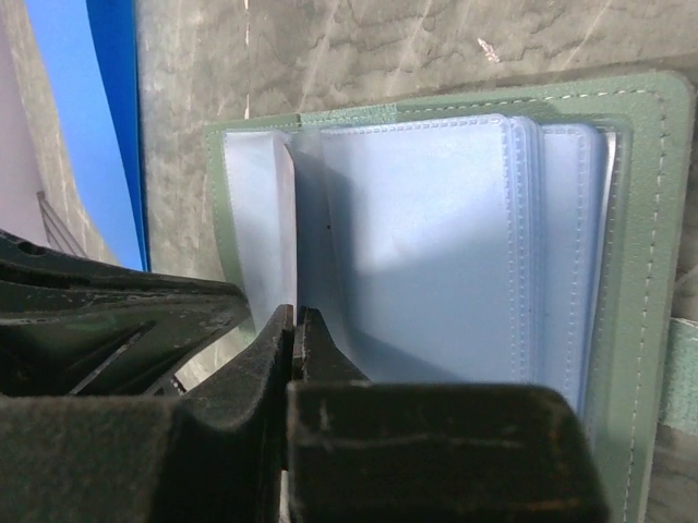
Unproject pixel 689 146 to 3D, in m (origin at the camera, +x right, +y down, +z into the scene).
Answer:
(0.055, -0.019, 0.079)

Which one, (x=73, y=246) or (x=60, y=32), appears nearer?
(x=60, y=32)

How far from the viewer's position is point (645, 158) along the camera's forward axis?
0.084 meters

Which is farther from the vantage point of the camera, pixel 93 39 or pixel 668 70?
pixel 93 39

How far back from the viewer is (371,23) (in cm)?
11.9

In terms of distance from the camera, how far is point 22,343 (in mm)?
157

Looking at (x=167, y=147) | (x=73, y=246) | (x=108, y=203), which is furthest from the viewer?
(x=73, y=246)

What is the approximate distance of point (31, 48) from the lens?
41.9 cm

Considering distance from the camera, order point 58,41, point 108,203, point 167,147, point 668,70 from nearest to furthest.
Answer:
point 668,70 < point 167,147 < point 58,41 < point 108,203

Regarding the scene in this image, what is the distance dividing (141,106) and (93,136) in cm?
6.6

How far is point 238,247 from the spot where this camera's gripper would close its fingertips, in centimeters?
5.5

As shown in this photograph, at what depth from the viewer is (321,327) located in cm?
12.1

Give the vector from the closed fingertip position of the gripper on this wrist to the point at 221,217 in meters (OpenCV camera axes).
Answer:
(-0.040, -0.037, 0.052)

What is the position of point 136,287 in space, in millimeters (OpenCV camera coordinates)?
(-80, 10, 173)

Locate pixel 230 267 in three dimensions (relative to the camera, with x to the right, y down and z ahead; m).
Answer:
(-0.051, 0.003, 0.202)

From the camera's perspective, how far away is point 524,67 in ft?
0.310

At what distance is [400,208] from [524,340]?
4.3cm

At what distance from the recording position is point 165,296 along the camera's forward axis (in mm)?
172

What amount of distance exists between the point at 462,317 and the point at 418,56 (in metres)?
0.064

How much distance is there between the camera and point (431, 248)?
4.73 inches

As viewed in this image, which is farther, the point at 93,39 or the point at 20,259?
the point at 93,39

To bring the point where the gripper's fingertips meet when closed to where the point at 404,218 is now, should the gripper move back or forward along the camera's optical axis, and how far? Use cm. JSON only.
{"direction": "back", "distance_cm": 2.5}

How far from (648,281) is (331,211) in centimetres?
8.3

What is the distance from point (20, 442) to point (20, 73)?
622mm

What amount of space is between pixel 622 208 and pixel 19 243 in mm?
187

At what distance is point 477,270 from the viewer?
0.112 meters

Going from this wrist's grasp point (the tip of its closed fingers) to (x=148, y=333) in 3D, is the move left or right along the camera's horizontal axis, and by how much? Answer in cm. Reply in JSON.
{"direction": "left", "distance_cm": 6.1}
